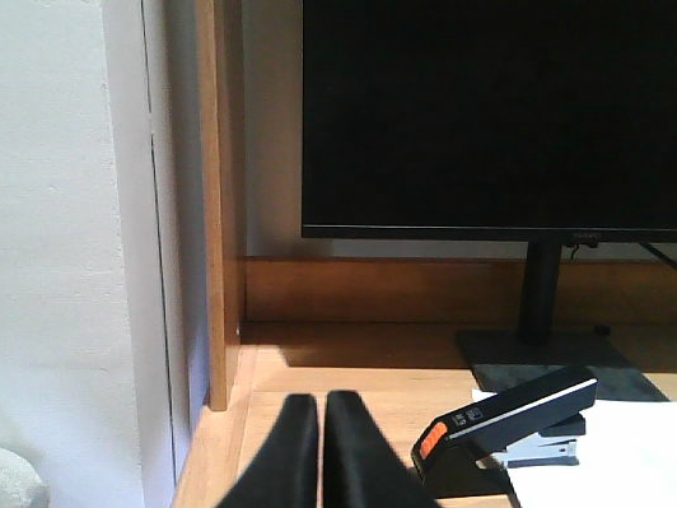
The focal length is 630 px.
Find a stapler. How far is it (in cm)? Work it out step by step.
Pixel: (528, 425)
Opposite edges: (495, 395), (522, 465)
Apparent size = sqrt((522 - 495)**2 + (465 - 395)**2) = 75 px
Actual size ~ 5.9 cm
Distance from the camera = focal length * actual size / apparent size = 630 * 5.9 / 75 = 49.6 cm
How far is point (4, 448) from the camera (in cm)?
56.9
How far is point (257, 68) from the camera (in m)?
0.721
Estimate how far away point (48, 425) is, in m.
0.567
